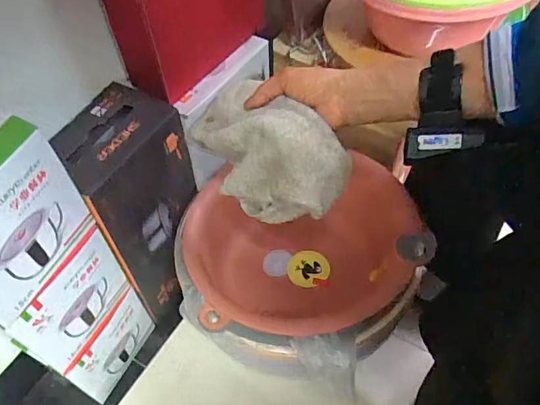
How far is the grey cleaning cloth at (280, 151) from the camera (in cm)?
51.9
